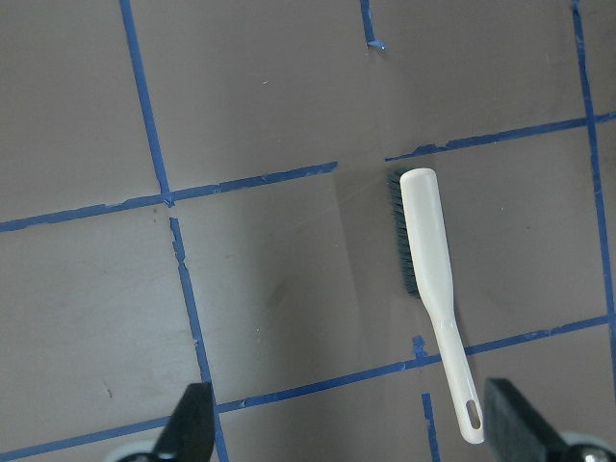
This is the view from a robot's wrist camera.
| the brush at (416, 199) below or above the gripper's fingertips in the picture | above |
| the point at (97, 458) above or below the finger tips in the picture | below |
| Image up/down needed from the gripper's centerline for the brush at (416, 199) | up |
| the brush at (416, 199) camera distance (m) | 0.445 |
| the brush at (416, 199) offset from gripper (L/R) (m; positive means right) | 0.091 |
